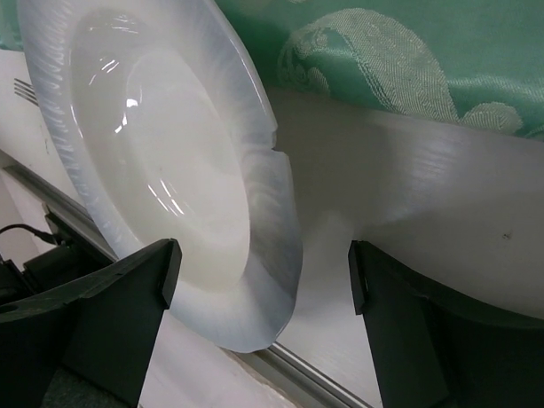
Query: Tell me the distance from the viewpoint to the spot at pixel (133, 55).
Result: 17.2 cm
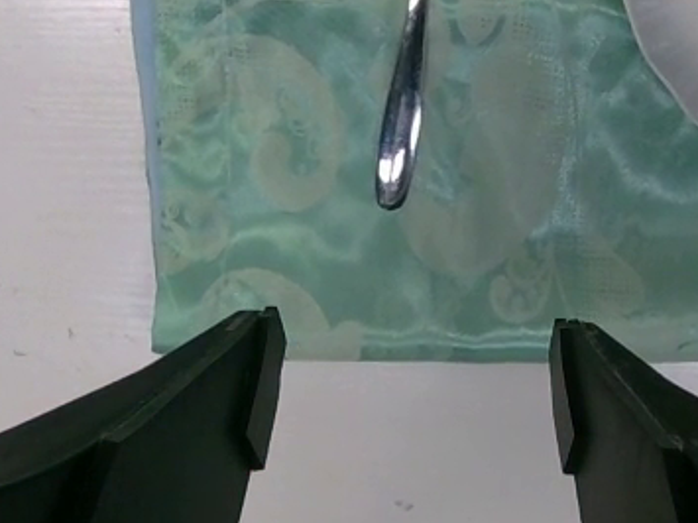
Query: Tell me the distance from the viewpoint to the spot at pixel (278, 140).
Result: 31.2 cm
